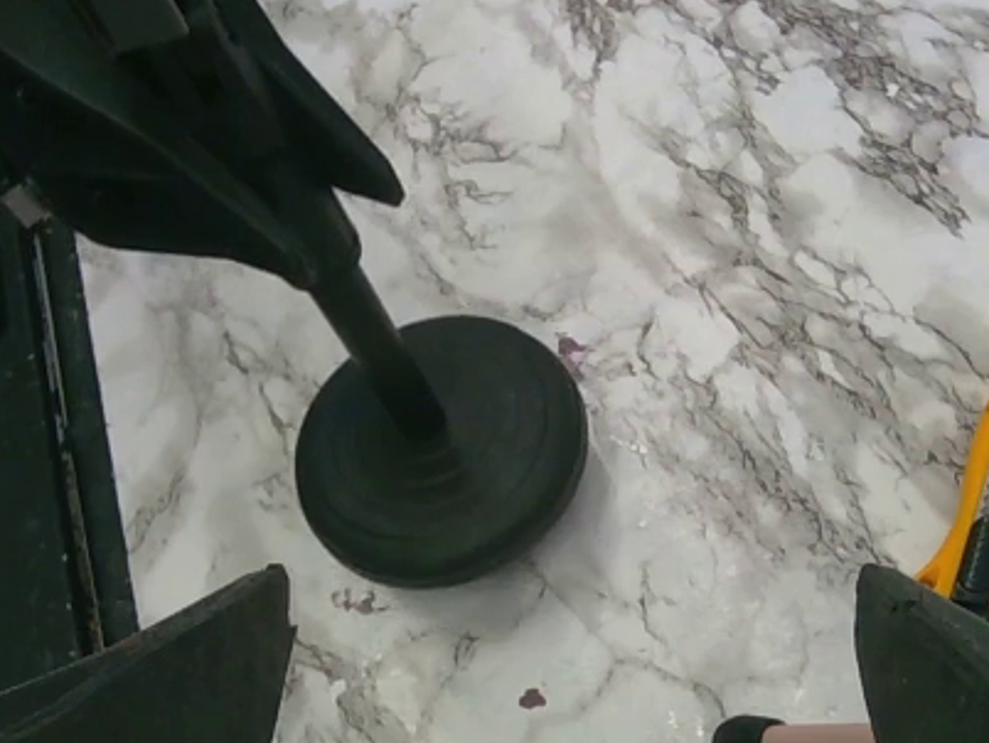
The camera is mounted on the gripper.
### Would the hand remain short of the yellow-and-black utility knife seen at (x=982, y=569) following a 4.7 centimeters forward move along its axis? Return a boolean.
True

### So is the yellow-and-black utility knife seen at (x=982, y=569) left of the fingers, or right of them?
Right.

